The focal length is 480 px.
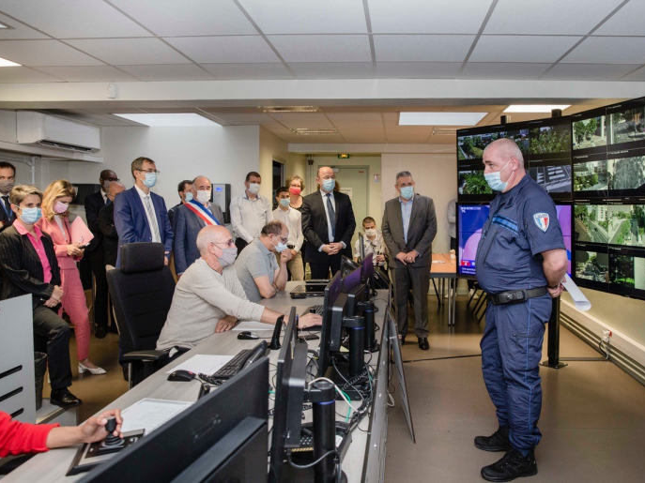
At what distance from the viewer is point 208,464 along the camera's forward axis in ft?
2.09

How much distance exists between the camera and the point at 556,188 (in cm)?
426

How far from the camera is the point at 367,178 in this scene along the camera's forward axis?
10812mm

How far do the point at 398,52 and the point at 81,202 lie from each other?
227 inches

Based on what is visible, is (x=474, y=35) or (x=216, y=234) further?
(x=474, y=35)

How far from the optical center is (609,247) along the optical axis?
3.82 metres

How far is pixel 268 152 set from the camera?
8015 millimetres

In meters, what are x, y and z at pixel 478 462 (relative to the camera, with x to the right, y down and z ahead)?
(0.90, 1.27, 2.72)

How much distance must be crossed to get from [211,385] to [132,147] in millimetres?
6669

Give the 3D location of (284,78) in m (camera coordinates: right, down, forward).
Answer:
(-0.36, -1.60, 4.68)

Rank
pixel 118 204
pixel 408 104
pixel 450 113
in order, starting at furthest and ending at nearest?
pixel 450 113 > pixel 408 104 > pixel 118 204

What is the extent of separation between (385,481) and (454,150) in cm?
755

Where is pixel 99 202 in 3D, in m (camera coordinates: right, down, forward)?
(-2.63, -0.47, 5.71)

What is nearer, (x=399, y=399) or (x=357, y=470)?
(x=357, y=470)

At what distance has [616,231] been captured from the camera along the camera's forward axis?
3760mm

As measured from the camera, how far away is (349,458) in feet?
4.54

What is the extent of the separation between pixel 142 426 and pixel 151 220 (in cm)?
294

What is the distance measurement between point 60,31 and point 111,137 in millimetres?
4454

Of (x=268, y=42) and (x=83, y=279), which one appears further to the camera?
(x=83, y=279)

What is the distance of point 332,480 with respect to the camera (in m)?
1.20

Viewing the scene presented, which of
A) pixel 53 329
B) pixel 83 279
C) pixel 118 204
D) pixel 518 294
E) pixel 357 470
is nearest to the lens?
pixel 357 470

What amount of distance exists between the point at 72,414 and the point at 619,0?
12.9 ft

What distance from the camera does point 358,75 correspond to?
4488mm
